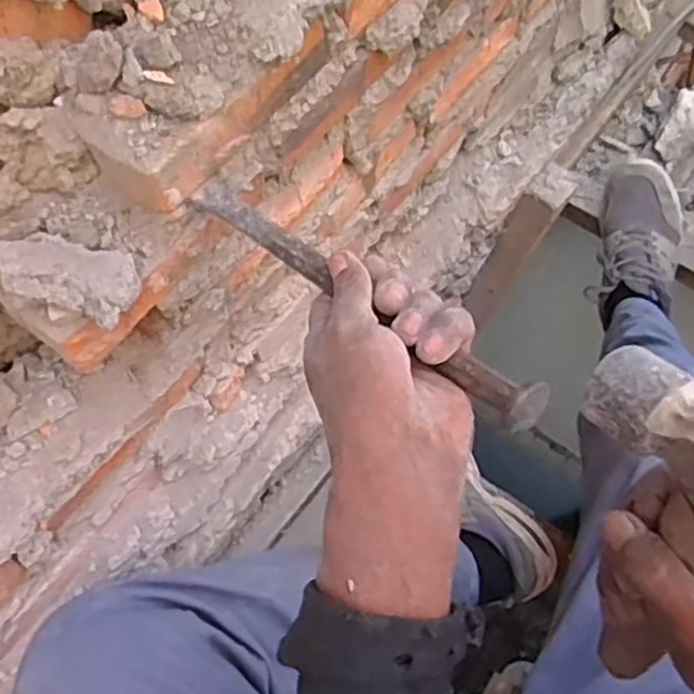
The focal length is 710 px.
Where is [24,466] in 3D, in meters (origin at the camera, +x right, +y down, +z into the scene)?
(-0.231, 0.084, 0.531)

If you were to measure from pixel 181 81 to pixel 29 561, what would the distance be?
37.3 centimetres

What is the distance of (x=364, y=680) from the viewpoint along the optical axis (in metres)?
0.301

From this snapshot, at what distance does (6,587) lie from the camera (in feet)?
1.831

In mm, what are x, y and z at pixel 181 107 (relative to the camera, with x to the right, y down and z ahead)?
(-100, -148, 435)

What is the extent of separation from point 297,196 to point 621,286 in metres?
0.547

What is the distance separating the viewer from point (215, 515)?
2.410 feet

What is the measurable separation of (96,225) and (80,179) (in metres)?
0.033

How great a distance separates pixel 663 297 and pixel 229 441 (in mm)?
618

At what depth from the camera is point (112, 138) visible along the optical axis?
436 mm

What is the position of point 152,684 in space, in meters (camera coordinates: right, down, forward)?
(-0.131, 0.227, 0.503)

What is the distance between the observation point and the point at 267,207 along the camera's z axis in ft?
1.907

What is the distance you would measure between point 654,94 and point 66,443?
108.9 cm

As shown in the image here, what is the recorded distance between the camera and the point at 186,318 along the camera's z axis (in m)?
0.570

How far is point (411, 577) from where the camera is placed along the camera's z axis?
12.55 inches

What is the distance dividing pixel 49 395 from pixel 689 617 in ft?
1.465

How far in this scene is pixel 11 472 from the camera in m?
0.528

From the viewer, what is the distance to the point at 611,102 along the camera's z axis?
1103 mm
